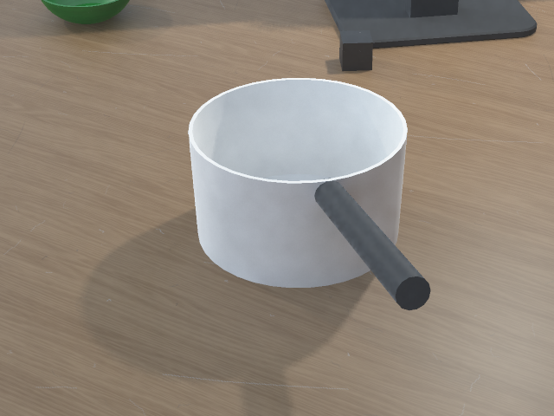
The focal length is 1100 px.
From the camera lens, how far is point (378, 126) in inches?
35.66

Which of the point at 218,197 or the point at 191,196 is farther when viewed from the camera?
the point at 191,196

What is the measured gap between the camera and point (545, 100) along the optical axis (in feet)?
3.57

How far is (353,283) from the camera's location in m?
0.84

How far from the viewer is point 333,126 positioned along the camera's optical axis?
939mm

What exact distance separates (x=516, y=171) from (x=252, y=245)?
284 millimetres

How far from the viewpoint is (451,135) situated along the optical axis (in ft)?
3.39

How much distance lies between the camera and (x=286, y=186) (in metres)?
0.79

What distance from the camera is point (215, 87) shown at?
1.12 m

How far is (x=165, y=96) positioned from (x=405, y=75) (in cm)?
24.9

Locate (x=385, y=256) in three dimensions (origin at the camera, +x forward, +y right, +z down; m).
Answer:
(0.666, 0.066, 0.029)

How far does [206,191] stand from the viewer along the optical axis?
2.729 ft

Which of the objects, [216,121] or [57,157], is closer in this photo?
[216,121]

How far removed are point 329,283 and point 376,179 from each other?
9.1cm

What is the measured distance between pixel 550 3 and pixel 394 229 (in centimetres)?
55.7

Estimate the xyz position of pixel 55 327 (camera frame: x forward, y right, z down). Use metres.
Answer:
(0.801, -0.161, 0.087)

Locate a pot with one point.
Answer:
(294, 213)

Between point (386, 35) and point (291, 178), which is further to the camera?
point (386, 35)
